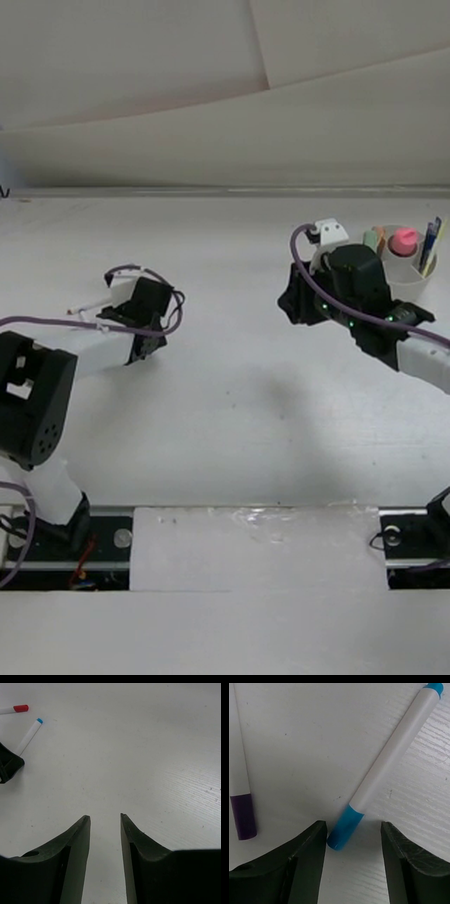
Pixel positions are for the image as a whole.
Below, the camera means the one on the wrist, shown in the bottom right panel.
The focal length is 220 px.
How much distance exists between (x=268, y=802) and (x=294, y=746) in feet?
0.14

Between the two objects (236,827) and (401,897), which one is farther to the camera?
(236,827)

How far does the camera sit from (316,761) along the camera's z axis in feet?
0.48

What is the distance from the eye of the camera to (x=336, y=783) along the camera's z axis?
147 millimetres

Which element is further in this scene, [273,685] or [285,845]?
[273,685]

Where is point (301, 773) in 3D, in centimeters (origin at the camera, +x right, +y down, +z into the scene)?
(-2.5, -1.3, 14.9)

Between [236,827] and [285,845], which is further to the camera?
[236,827]

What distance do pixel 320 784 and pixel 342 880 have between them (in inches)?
2.77

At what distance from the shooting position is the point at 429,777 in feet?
0.46

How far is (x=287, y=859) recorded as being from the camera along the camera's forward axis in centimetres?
8.4

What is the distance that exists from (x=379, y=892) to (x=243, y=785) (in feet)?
0.39

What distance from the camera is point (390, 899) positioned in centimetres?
10.2

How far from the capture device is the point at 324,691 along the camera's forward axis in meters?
0.14

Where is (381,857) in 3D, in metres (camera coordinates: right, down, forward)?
(0.030, 0.045, 0.150)

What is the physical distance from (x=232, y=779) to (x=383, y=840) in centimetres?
10.3

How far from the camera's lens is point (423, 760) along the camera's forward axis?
13.9cm

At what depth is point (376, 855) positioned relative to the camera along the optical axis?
150mm
